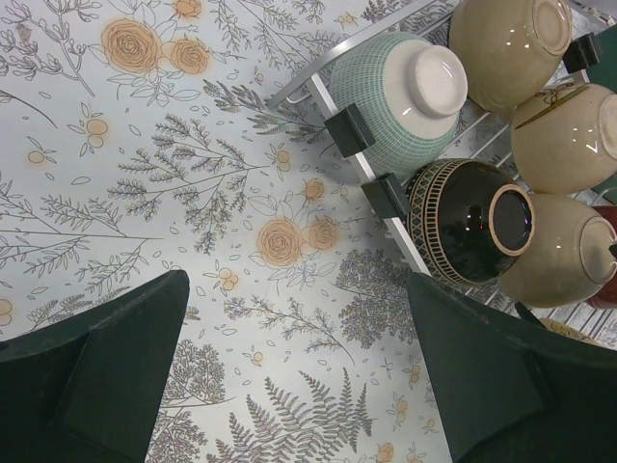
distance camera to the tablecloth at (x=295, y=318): 316 mm.
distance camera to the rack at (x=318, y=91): 253 mm.
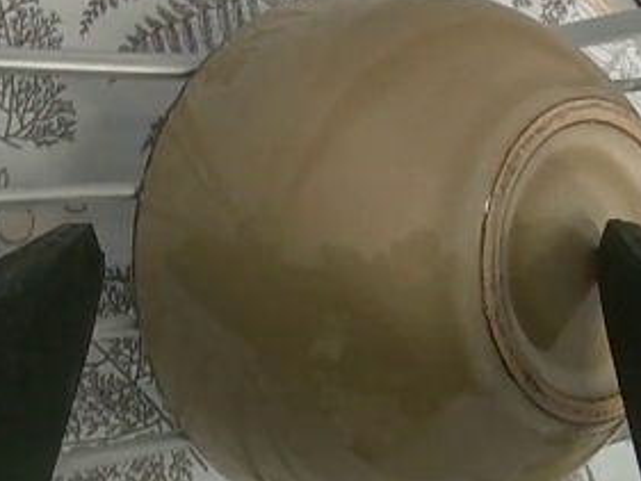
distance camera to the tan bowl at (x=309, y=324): 139 mm.
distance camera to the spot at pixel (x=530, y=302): 141 mm.
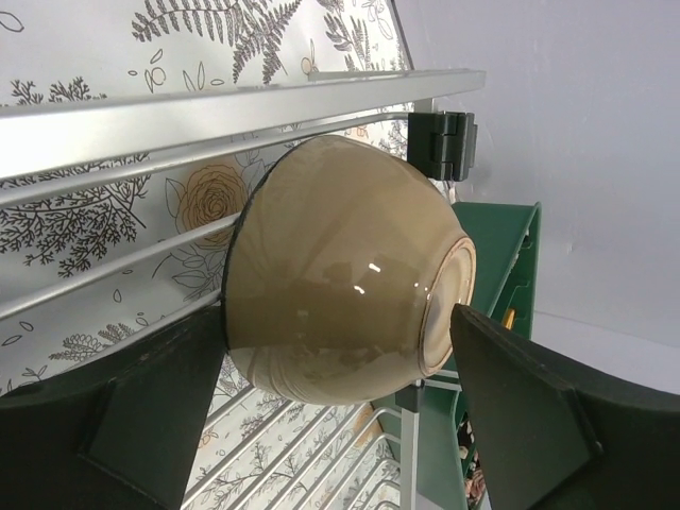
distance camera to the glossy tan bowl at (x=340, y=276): 121 mm.
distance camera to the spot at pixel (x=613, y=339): 590 mm.
